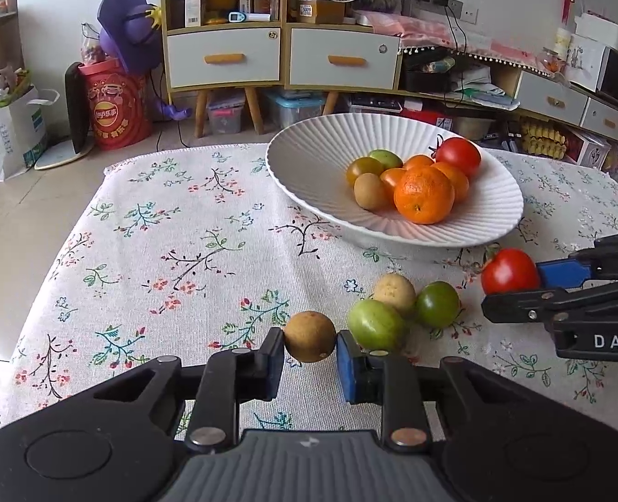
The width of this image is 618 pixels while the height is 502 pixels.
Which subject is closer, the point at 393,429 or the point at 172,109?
the point at 393,429

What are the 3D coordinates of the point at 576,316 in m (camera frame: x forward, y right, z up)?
(0.101, 0.105, -0.025)

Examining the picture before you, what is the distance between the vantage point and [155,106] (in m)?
1.095

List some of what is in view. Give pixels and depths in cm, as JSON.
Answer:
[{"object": "light green fruit", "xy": [376, 324], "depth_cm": 16.4}, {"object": "pale brown fruit", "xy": [393, 291], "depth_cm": 18.1}, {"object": "red snack tub", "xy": [116, 103], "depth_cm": 95.2}, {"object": "small round brown fruit", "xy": [310, 335], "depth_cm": 14.4}, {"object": "dark green tomato", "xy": [437, 304], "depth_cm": 17.7}, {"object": "floral tablecloth", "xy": [172, 238], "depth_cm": 23.4}]

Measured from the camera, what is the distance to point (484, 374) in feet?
0.274

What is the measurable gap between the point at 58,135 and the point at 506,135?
186.8 centimetres

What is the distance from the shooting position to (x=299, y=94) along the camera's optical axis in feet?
3.592

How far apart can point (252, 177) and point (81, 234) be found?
0.158m

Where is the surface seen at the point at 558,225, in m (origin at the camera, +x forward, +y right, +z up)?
(0.281, 0.255, 0.028)

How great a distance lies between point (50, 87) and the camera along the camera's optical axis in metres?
0.998

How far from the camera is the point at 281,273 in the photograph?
0.698 feet

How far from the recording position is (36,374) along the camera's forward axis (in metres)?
0.143

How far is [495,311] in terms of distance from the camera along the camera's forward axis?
0.532ft

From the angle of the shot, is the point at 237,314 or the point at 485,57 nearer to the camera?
the point at 237,314

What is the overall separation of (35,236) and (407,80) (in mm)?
1243

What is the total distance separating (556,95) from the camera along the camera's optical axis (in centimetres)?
104.8

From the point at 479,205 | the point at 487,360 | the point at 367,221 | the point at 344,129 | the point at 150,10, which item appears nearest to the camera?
the point at 487,360

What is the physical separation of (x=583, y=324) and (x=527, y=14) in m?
1.704
